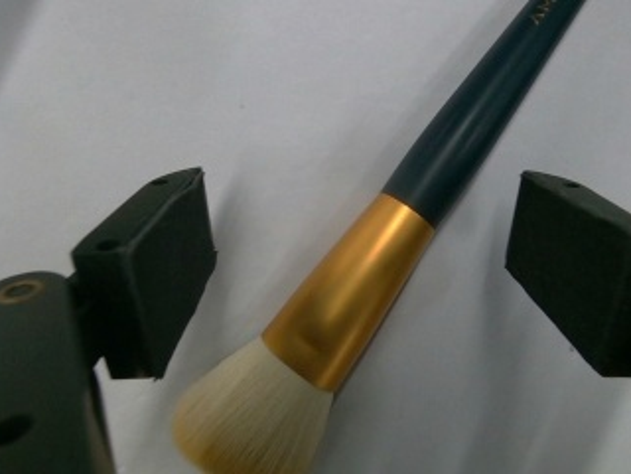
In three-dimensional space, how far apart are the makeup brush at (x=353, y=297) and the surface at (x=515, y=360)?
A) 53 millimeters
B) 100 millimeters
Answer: A
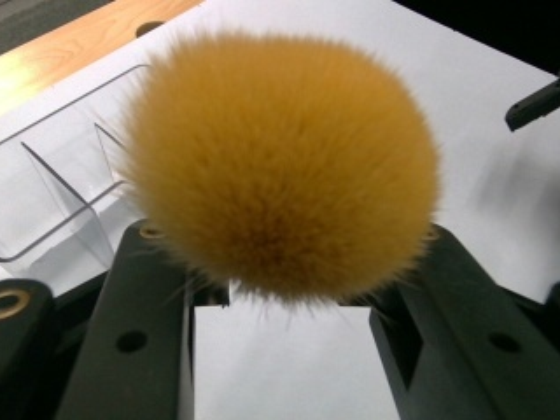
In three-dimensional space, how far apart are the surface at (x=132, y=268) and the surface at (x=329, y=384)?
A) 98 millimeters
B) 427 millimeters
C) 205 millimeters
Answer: C
